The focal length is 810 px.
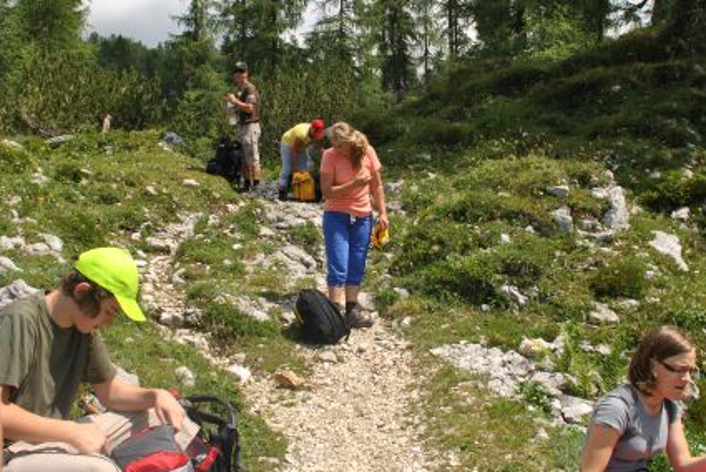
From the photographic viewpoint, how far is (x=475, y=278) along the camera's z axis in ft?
32.7

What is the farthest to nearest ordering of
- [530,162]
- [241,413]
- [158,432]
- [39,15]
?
[39,15], [530,162], [241,413], [158,432]

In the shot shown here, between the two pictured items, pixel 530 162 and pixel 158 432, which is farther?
pixel 530 162

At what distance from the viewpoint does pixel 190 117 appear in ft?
90.9

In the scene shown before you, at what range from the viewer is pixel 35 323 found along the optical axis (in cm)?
420

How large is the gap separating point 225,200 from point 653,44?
1133 centimetres

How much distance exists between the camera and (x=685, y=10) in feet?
60.4

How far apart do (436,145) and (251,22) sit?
24.0 m

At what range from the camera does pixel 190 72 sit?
1541 inches

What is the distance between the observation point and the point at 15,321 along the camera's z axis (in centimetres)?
410

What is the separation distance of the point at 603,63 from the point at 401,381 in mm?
13399

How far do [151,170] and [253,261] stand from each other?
4.32m

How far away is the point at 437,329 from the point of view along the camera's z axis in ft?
29.8

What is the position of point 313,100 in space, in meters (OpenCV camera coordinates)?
(-1.15, -3.91, 23.26)

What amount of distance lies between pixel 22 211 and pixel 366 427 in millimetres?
5673

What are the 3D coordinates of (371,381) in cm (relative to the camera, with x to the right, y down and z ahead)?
(18, 144, 811)

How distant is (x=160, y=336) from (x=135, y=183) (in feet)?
18.3

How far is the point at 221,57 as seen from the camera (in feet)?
129

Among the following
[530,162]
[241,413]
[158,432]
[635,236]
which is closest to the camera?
[158,432]

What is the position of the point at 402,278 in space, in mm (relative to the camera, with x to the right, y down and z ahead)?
(638, 540, 10412)

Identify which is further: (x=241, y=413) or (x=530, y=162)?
(x=530, y=162)

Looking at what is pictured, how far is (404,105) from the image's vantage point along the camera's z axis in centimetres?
2053

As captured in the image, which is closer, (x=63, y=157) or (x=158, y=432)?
(x=158, y=432)
